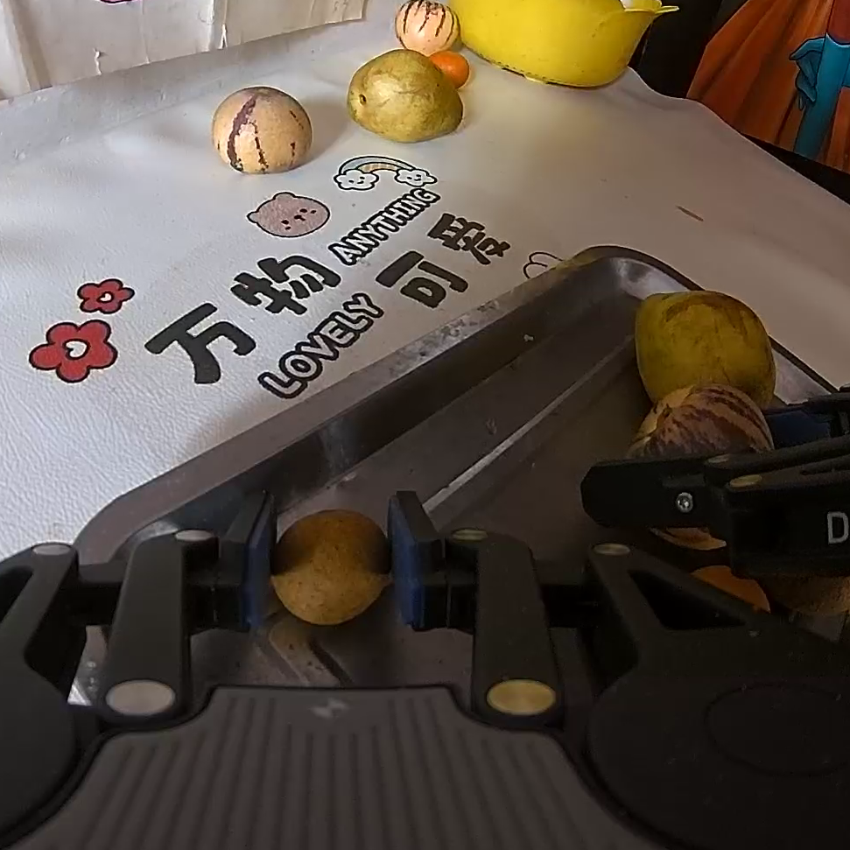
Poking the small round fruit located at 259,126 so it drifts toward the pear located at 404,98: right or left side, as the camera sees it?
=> left
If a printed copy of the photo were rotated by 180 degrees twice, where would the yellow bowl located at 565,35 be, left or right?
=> right
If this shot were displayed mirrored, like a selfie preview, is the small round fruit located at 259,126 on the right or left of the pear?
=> right
